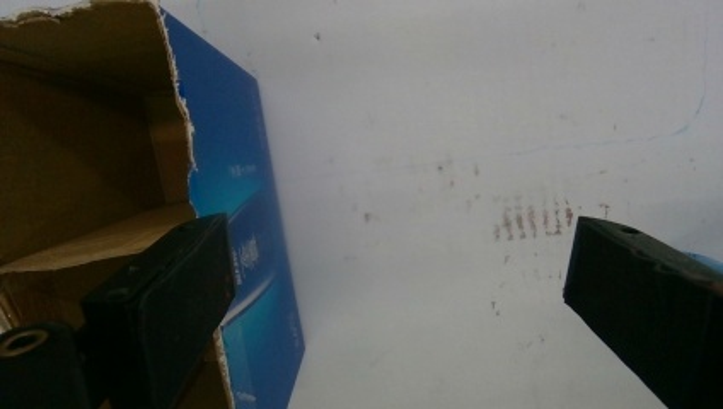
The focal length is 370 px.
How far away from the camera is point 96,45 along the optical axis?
183 mm

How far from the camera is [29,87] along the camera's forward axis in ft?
0.644

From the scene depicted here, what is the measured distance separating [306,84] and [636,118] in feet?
0.936

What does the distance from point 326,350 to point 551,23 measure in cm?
34.8

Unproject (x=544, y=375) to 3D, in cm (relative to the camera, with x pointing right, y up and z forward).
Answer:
(17.7, -16.6, 35.7)

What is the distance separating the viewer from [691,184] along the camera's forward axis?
32.7 cm

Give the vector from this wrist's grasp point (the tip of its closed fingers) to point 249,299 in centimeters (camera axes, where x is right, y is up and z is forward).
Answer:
(-7.5, -4.7, 10.1)

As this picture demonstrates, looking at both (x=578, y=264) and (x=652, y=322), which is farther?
(x=578, y=264)

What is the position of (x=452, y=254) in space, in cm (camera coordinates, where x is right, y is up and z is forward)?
(8.2, -4.5, 33.5)

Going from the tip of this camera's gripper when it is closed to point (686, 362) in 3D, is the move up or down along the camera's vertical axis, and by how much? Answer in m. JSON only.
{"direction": "down", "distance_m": 0.019}

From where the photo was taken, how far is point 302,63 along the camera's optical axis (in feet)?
1.008

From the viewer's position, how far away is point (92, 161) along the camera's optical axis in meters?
0.237

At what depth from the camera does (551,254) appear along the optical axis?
13.22 inches

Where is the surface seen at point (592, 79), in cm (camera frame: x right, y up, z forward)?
(19.5, 10.7, 31.1)

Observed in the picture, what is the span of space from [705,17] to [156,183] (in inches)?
18.69

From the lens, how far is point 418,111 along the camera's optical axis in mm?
314

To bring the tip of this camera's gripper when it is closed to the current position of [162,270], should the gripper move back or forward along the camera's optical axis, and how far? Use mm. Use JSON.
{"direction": "back", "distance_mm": 48}

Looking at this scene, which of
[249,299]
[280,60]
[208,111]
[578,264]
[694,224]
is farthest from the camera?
[694,224]

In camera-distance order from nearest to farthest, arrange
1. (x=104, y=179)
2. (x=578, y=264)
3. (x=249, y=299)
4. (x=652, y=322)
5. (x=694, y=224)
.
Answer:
1. (x=652, y=322)
2. (x=578, y=264)
3. (x=249, y=299)
4. (x=104, y=179)
5. (x=694, y=224)

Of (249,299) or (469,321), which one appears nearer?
(249,299)

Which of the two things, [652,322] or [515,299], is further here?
[515,299]

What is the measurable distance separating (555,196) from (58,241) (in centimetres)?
36.3

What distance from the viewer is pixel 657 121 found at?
1.041ft

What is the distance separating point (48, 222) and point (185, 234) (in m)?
0.177

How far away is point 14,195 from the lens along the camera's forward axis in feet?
0.594

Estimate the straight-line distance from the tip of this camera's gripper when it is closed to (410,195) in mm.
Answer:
215

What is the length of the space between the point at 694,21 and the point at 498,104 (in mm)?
172
